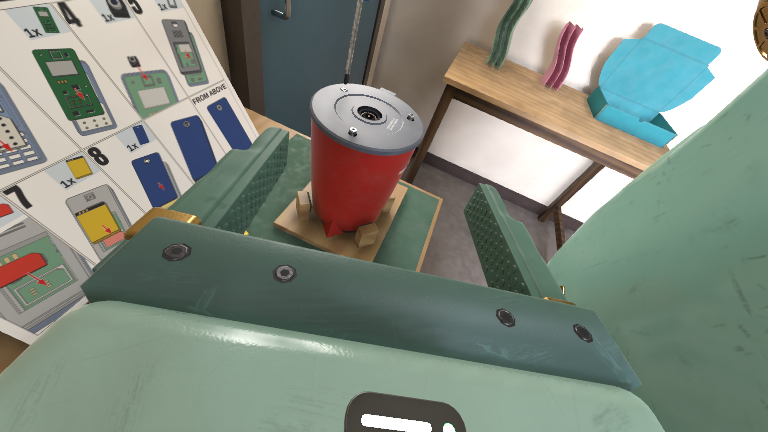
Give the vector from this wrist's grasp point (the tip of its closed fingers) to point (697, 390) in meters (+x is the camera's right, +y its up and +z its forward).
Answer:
(0.191, -0.128, 0.023)

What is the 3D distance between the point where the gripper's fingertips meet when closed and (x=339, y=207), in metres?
0.289

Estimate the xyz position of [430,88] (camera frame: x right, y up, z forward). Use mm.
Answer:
(285, 780, 1749)

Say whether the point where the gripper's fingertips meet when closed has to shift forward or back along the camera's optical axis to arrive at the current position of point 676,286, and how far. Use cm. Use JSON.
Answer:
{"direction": "forward", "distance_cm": 5.2}

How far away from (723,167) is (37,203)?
24.99 inches

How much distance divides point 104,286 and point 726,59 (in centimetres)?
206.8

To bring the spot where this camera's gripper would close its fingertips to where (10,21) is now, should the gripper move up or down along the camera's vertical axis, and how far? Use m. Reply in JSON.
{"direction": "up", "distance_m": 0.170}

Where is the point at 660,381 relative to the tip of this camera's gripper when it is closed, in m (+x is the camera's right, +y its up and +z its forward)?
(0.186, -0.133, 0.041)

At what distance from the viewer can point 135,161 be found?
1.252 ft

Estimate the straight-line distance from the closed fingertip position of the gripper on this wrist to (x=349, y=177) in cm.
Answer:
23.3

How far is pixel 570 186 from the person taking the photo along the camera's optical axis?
1802mm

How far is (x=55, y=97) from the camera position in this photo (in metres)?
0.312

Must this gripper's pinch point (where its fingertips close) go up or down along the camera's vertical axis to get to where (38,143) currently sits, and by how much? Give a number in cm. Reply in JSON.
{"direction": "up", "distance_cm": 5.4}

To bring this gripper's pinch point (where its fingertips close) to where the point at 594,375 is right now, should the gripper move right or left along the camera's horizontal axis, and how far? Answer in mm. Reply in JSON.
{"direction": "right", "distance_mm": 45}

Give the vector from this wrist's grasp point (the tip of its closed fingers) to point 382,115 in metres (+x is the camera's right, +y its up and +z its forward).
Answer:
(-0.002, 0.116, 0.241)

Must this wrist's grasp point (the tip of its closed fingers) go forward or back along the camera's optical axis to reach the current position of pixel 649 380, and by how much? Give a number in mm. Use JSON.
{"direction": "forward", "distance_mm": 47}

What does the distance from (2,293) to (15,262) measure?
31mm

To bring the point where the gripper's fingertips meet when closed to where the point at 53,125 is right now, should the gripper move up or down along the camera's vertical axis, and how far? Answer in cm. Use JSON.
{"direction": "up", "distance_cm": 7.6}

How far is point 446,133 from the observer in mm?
1904

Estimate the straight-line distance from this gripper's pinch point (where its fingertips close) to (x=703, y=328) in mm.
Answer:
225
